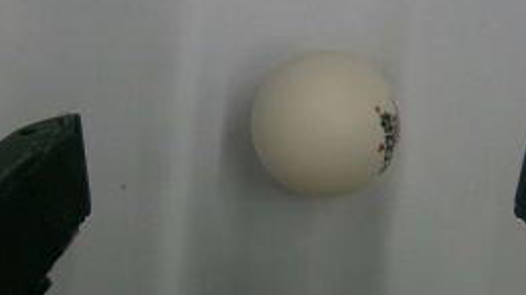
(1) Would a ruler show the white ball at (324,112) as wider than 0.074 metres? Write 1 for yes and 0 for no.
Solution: 0
